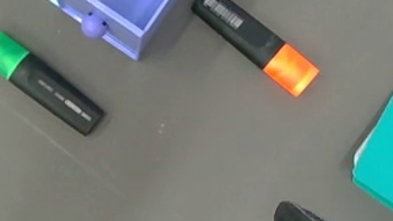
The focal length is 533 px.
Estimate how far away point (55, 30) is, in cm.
41.7
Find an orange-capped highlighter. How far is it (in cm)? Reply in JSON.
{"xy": [254, 39], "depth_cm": 39.7}
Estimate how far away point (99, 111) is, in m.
0.40
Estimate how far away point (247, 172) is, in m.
0.41
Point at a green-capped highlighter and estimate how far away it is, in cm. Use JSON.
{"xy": [38, 82], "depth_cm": 39.9}
